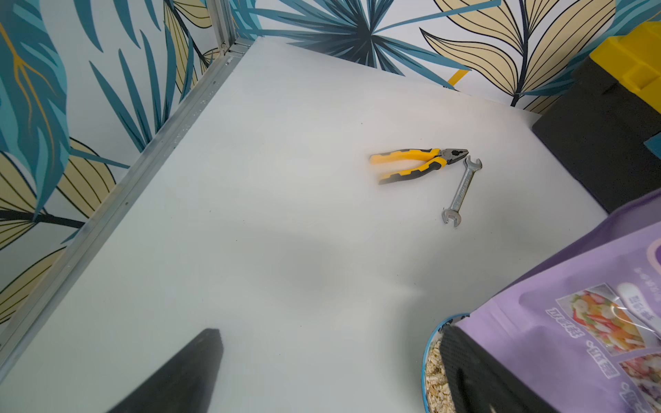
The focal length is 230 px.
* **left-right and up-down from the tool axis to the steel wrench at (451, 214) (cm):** 18 right, 8 down
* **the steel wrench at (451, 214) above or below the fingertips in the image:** above
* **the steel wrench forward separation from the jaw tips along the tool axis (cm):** 24
